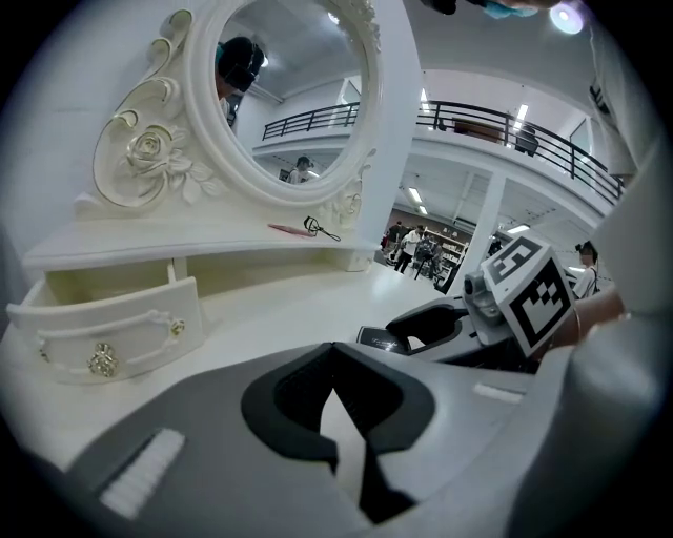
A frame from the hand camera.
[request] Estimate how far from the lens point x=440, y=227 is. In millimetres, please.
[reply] roughly 4239 millimetres
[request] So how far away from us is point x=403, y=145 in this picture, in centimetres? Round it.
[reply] roughly 72 centimetres
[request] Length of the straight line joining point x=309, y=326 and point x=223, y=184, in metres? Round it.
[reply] roughly 0.27 metres
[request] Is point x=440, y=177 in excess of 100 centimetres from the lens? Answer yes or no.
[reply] yes
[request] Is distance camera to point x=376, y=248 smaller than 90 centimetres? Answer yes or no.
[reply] yes
